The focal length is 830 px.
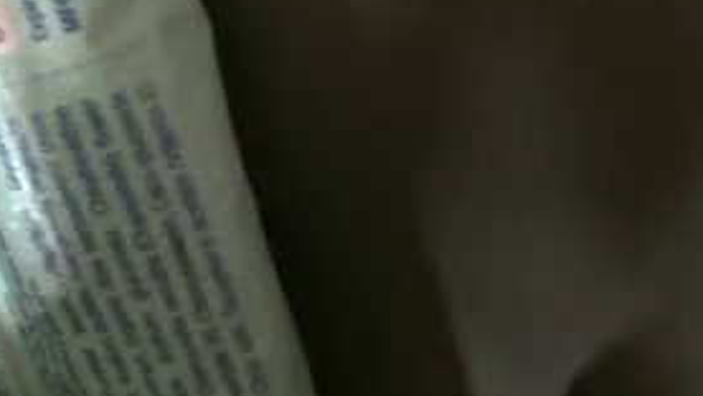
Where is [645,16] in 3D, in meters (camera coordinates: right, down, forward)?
(0.028, -0.017, 0.081)

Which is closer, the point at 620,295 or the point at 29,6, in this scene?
the point at 29,6

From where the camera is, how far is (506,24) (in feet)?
0.271

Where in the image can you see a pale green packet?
[3,118]

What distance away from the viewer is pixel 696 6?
0.261 ft

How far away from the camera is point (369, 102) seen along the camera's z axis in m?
0.088

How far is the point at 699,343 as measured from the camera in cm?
9.4

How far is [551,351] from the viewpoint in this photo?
0.098m

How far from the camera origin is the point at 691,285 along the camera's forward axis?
0.300 feet

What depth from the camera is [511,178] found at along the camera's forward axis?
9.0 centimetres

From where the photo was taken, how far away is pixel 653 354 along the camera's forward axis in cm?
9.6

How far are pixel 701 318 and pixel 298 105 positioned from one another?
0.049 m

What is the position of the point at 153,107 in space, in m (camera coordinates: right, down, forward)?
(-0.019, -0.008, 0.075)

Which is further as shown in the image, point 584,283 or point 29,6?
point 584,283

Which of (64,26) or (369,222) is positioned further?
(369,222)

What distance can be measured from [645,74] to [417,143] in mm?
23

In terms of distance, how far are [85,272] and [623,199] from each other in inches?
2.19
